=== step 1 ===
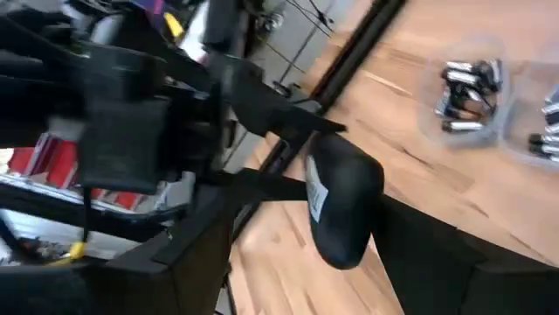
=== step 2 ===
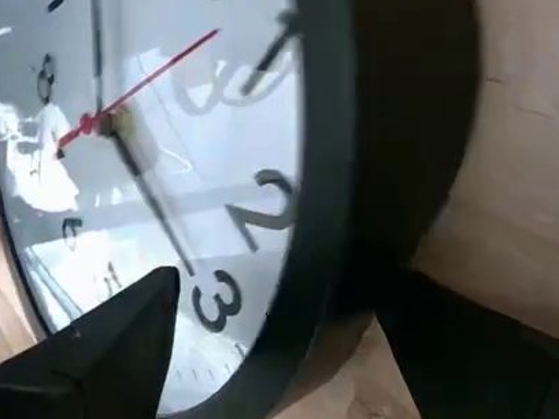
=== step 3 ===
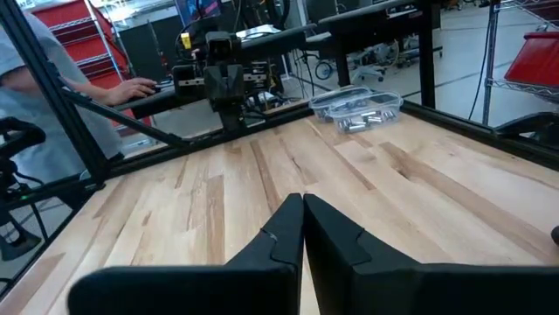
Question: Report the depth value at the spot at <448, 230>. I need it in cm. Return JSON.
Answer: {"result_cm": 29.3}

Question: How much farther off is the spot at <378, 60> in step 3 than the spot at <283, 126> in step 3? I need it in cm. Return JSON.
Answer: {"result_cm": 293.0}

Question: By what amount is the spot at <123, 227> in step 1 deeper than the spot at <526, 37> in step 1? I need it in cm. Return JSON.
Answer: {"result_cm": 22.2}

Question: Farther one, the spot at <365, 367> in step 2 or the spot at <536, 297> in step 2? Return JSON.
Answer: {"result": "spot at <365, 367> in step 2"}

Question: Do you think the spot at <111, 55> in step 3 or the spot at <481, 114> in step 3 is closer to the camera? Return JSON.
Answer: {"result": "spot at <481, 114> in step 3"}

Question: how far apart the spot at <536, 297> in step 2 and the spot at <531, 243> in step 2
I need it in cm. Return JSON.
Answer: {"result_cm": 1.0}

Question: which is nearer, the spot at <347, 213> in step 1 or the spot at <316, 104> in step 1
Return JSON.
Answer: {"result": "spot at <347, 213> in step 1"}

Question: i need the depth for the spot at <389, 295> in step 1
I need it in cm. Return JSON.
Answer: {"result_cm": 36.1}

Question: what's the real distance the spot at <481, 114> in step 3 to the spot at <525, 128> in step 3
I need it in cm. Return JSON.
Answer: {"result_cm": 139.9}

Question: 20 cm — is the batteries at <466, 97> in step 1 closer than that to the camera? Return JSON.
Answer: {"result": false}

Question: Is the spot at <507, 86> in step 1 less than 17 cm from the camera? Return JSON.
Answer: {"result": false}

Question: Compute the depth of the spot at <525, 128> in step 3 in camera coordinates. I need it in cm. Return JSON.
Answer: {"result_cm": 38.6}

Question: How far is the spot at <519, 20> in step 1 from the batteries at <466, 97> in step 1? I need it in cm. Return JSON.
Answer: {"result_cm": 12.5}

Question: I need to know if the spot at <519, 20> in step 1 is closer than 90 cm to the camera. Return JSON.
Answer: {"result": true}

